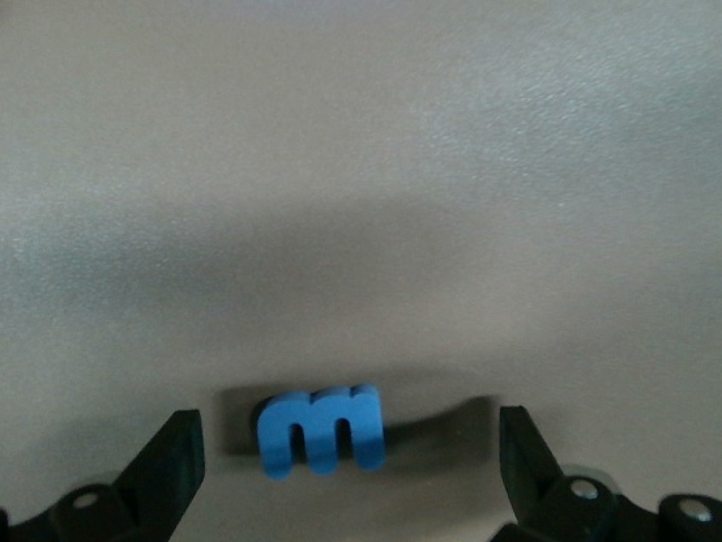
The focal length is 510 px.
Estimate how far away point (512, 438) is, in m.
0.131
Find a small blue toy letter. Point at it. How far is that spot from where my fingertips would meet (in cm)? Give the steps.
Where the fingertips would meet: pixel (352, 414), depth ≈ 16.4 cm
Small blue toy letter: pixel (317, 412), depth ≈ 15.0 cm
Forward = object depth - fingertip depth = 15.0 - 16.4 = -1.4 cm
Right of the fingertips ≈ -0.9 cm
Down from the fingertips ≈ -0.6 cm
Total distance = √(forward² + right² + down²) = √((-1.4)² + (-0.9)² + (-0.6)²) = 1.8 cm
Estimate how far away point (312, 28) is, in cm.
14.8
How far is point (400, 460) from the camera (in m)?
0.157
